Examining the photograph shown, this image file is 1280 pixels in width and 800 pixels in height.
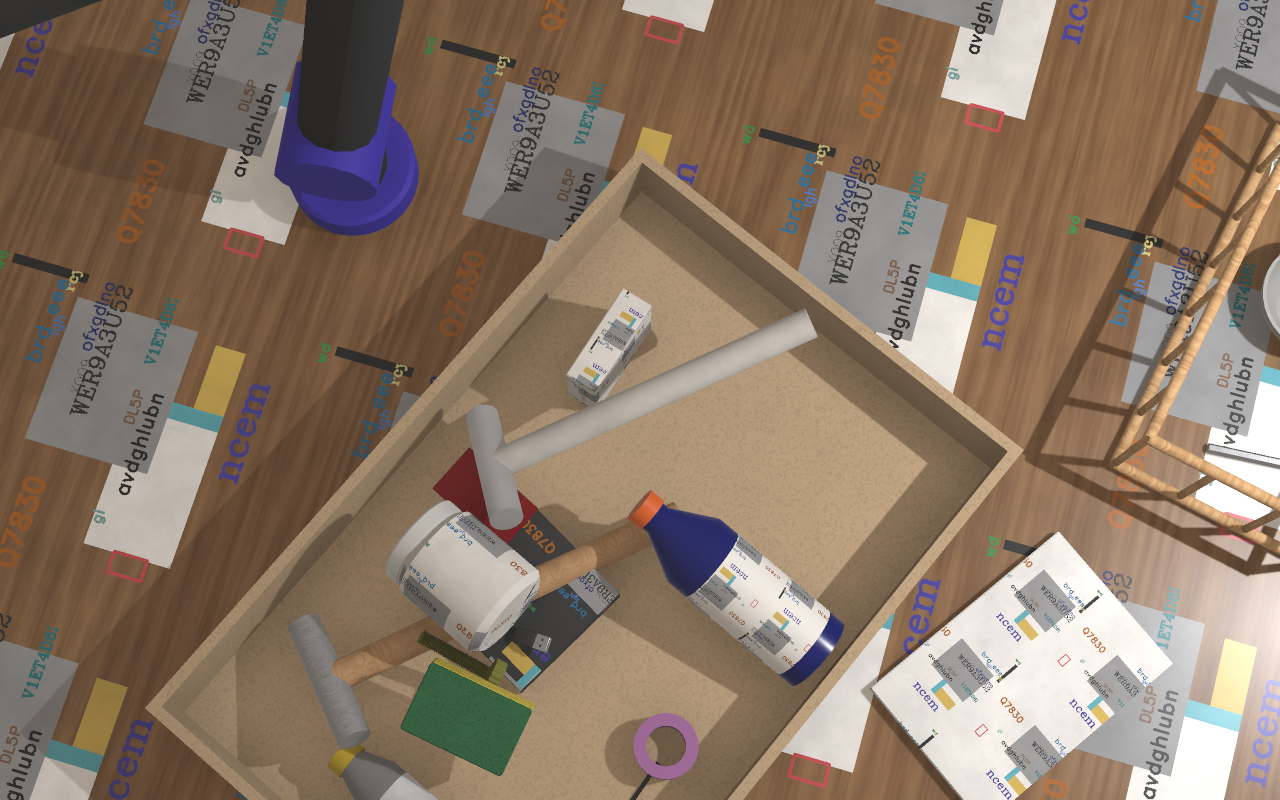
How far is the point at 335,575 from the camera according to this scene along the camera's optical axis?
4.987ft

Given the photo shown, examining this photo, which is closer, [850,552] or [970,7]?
[850,552]

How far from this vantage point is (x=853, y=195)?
1599 mm

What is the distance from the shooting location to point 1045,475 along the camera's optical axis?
154.4 centimetres

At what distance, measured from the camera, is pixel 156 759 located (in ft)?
4.89

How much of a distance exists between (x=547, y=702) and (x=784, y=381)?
33.4 cm

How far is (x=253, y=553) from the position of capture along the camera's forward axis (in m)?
1.53

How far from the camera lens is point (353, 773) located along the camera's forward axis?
1448 mm

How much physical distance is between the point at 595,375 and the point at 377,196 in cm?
25.5

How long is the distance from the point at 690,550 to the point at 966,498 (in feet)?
0.84

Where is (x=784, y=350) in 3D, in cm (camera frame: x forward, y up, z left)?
(143.1, 3.9, -11.3)

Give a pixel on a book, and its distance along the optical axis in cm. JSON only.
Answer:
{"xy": [1021, 675], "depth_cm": 149.6}

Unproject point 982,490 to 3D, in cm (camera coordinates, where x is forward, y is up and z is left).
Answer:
(146.5, -7.2, -27.3)

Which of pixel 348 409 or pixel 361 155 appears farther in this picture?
pixel 348 409

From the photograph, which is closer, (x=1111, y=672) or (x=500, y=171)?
(x=1111, y=672)

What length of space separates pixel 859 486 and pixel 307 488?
46.2 centimetres

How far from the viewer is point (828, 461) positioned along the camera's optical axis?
1543 millimetres

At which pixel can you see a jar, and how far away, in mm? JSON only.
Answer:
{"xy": [462, 575], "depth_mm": 1395}

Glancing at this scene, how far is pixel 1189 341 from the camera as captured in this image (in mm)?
1455
